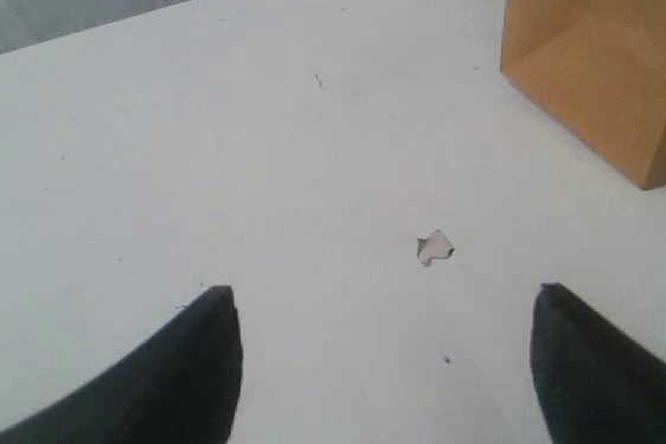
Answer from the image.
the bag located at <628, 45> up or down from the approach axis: up
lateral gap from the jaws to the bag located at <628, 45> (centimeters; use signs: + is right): 12.2
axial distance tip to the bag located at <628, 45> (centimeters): 19.3
